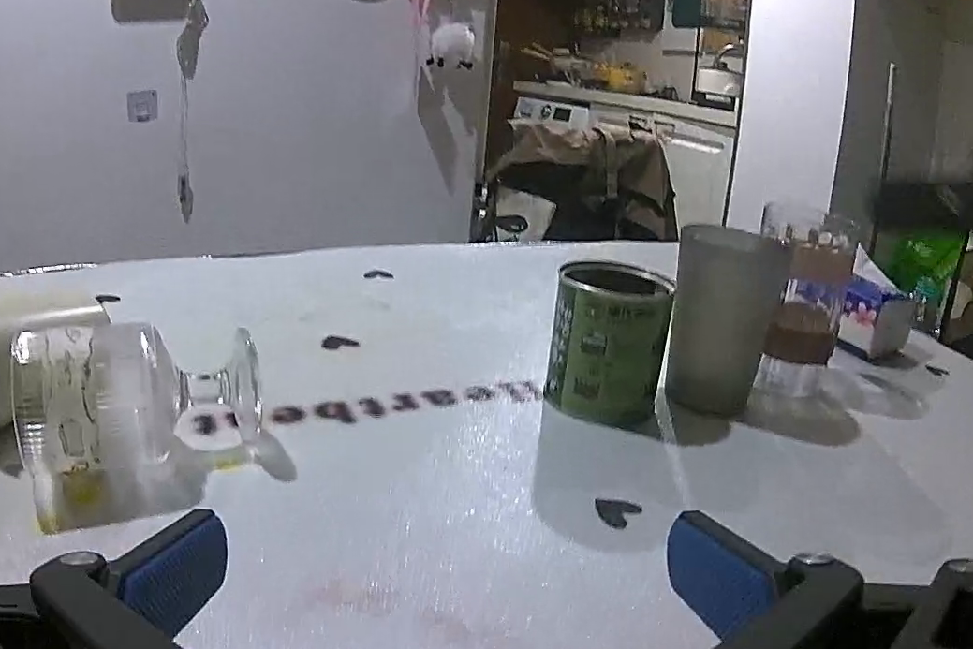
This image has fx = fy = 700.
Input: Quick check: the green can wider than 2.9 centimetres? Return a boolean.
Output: True
